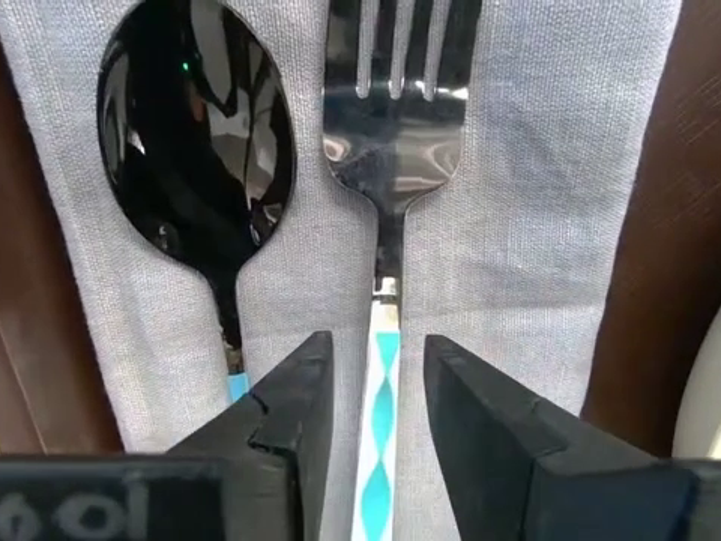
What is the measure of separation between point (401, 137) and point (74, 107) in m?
0.059

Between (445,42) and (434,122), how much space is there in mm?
14

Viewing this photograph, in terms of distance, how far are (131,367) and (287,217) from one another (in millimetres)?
52

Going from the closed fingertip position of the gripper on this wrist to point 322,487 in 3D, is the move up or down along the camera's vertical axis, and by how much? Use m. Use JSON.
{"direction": "down", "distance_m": 0.020}

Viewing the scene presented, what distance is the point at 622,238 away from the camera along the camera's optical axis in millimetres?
119

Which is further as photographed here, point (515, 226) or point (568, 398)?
point (568, 398)

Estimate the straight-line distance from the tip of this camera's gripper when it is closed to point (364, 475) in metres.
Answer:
0.031

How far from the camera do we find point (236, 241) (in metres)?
0.096

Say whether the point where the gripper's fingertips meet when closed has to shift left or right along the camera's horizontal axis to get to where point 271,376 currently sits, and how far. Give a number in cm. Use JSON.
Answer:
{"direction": "left", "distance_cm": 2.1}

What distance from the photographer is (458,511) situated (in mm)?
85

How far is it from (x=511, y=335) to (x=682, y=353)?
5.4cm

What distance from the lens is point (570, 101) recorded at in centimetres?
9.7

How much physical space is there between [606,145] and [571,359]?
0.178 ft

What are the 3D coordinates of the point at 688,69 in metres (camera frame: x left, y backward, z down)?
(-0.070, -0.106, -0.043)

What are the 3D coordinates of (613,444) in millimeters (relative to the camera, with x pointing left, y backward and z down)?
(-33, -64, 23)

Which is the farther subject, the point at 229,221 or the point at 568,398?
the point at 568,398

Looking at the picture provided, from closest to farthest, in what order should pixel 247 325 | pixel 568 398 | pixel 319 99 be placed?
pixel 319 99 → pixel 247 325 → pixel 568 398

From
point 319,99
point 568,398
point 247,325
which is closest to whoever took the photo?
point 319,99

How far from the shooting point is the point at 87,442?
0.120 meters

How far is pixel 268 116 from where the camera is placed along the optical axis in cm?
8.5

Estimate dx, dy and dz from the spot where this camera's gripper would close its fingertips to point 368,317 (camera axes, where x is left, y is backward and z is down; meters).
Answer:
(0.004, 0.001, -0.009)

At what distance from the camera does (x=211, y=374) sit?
0.114m

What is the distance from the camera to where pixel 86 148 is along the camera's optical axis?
8.8cm

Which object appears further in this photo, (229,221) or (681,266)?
(681,266)

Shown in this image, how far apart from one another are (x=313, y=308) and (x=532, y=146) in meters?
0.057

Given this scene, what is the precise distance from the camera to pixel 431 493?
0.139m

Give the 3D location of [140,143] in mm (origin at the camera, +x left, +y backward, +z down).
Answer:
(39, -85, -23)
